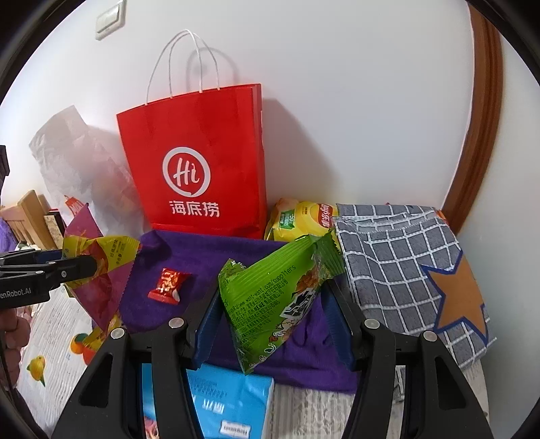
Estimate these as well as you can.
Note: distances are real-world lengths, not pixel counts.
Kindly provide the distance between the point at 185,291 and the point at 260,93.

13.0 in

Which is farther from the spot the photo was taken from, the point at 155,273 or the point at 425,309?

The point at 155,273

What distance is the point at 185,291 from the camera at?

11.7 in

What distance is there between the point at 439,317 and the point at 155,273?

18.8 in

